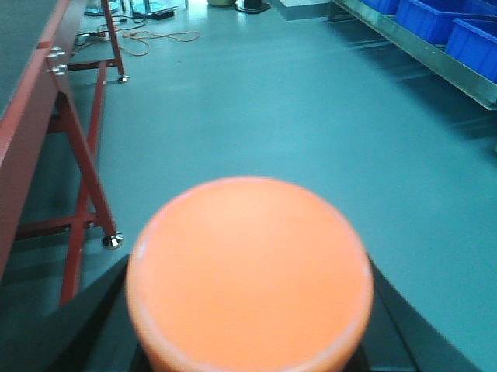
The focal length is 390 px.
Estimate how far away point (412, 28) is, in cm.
201.5
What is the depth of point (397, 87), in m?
2.28
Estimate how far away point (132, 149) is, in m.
1.88
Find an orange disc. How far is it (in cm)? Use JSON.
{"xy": [248, 271], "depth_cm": 8.4}
